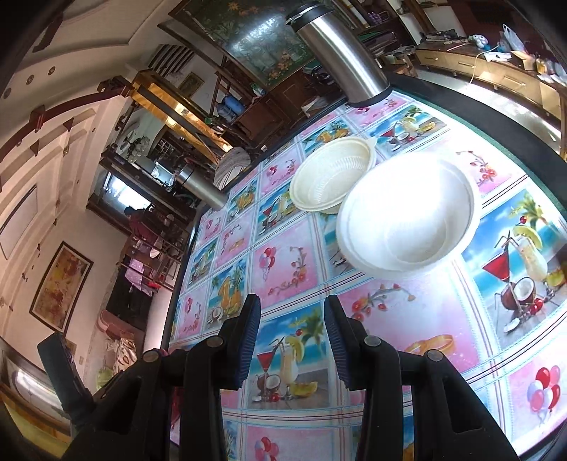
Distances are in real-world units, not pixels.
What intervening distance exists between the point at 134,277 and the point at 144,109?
14.019 ft

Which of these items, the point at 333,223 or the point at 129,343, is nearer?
the point at 333,223

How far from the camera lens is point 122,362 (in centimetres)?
244.3

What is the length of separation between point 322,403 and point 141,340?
4.140m

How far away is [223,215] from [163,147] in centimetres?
663.3

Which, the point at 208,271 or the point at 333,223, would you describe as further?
the point at 208,271

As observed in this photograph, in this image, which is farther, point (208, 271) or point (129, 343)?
point (129, 343)

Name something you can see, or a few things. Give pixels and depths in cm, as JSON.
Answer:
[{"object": "white bowl", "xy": [408, 220], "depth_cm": 22.9}, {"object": "table", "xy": [301, 270], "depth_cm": 30.5}, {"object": "cream bowl", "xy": [333, 177], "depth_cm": 36.1}]

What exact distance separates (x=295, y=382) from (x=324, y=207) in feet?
0.709

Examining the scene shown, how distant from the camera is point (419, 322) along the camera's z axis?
167 mm

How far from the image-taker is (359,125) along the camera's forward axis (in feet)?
1.354

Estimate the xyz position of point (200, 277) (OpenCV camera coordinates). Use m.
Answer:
(-0.229, 0.086, 0.528)

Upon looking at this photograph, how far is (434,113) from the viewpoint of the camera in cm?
27.5

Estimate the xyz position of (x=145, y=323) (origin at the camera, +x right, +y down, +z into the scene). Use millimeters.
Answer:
(-2739, 1514, 3300)

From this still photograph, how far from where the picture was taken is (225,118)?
2802 mm

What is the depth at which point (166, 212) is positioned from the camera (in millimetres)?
3741

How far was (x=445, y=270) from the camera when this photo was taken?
173mm

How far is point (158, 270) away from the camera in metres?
2.371
